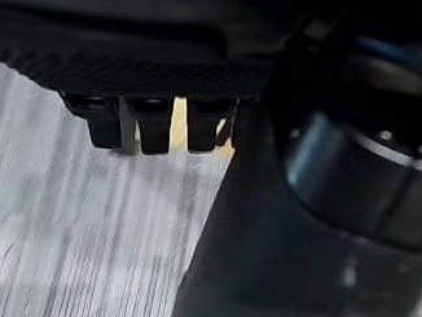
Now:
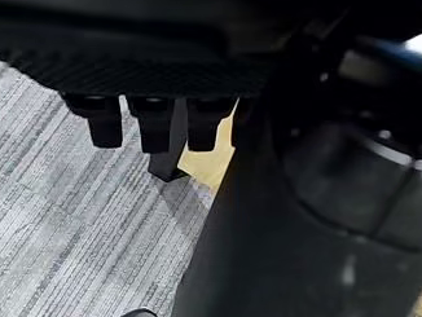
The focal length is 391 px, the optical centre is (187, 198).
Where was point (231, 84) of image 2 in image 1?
on the gripper
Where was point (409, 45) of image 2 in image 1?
moved
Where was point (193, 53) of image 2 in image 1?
on the gripper
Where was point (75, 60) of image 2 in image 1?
on the gripper
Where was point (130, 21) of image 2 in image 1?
on the gripper
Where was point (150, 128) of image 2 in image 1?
on the gripper
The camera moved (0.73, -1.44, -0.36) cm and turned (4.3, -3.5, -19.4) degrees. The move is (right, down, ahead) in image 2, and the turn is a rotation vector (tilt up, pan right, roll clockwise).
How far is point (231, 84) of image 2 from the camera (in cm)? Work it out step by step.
In image 1: it moves with the camera, so can't triangulate
Estimated depth: about 8.0 cm
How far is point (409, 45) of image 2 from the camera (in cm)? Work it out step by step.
In image 1: it moved, so can't triangulate
Estimated depth: about 5.2 cm
